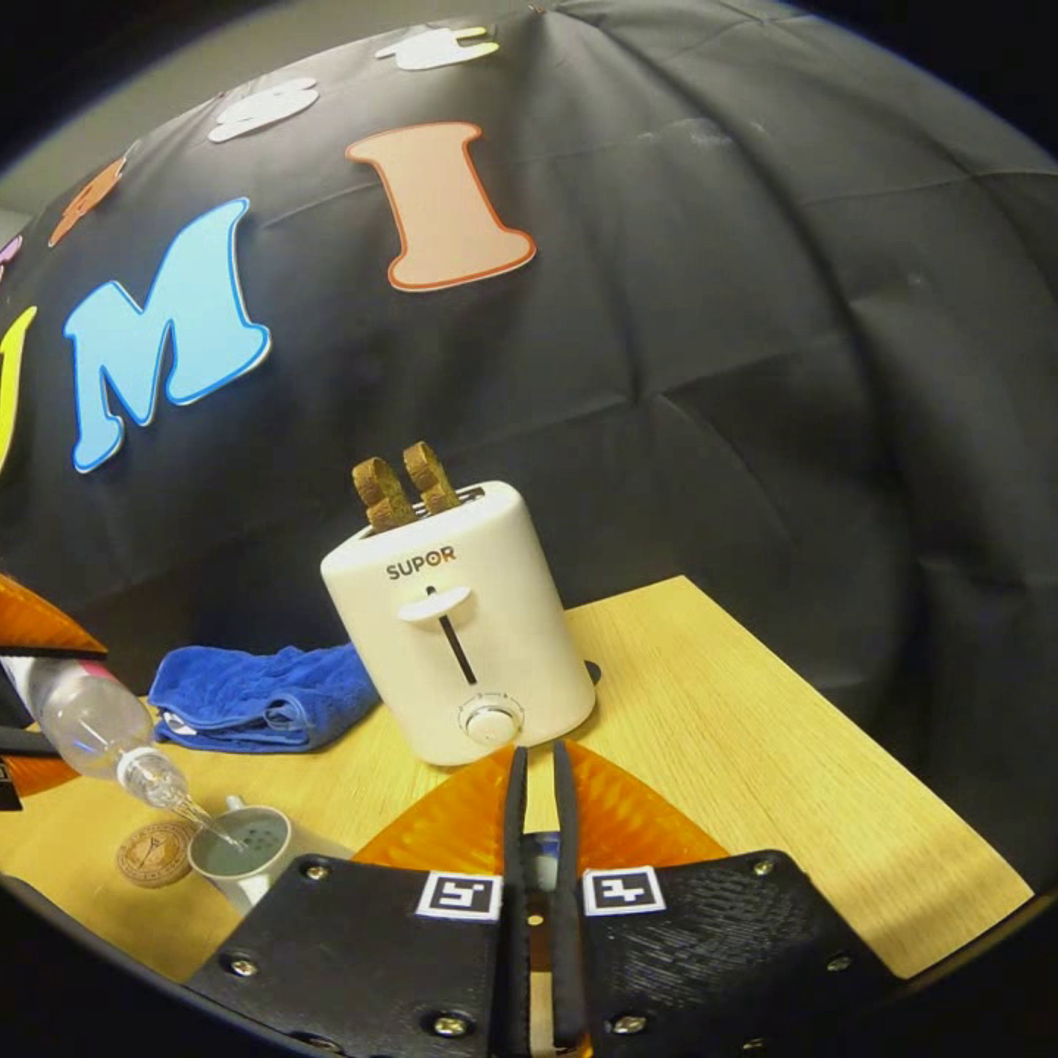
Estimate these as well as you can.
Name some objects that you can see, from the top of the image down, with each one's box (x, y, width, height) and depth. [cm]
1. white toaster: [320, 481, 275, 285], 23.1 cm
2. blue towel: [150, 645, 228, 107], 30.3 cm

